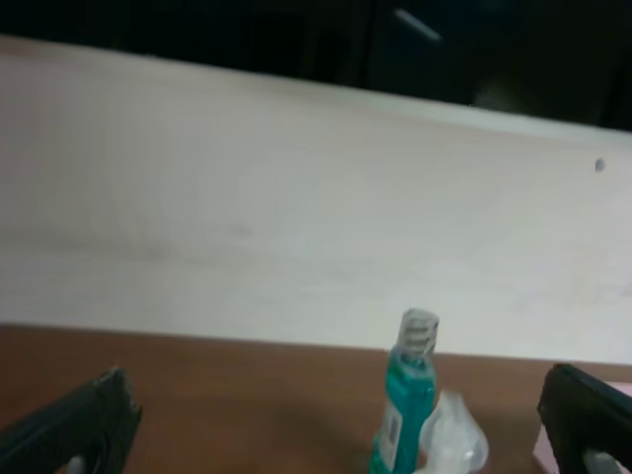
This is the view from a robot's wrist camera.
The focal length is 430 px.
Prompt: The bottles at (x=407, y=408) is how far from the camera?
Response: It's 350 mm away.

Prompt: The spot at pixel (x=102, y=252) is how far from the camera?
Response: It's 618 mm away.

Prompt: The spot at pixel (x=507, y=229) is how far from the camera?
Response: It's 645 mm away.

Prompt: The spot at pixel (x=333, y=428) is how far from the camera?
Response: It's 473 mm away.

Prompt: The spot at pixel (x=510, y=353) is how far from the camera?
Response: It's 696 mm away.

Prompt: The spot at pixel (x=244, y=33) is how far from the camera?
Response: It's 559 mm away.

